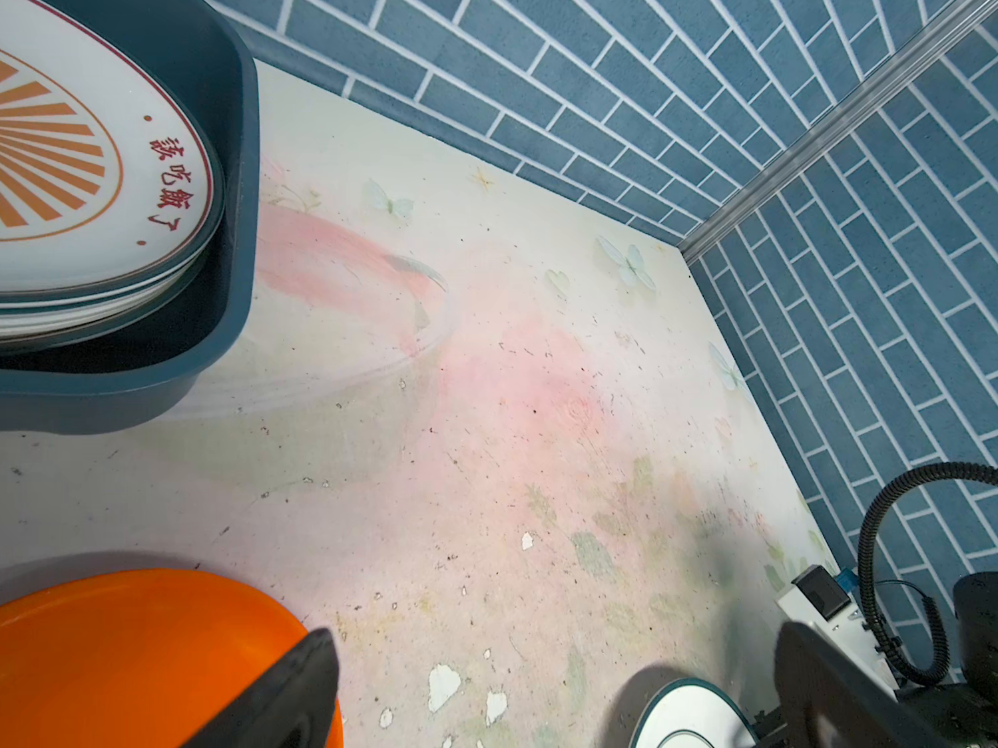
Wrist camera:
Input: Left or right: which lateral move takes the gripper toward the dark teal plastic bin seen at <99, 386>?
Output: Left.
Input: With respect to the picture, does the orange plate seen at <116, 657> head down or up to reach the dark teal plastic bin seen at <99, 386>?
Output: Up.
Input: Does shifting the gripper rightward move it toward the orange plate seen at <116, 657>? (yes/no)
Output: No.
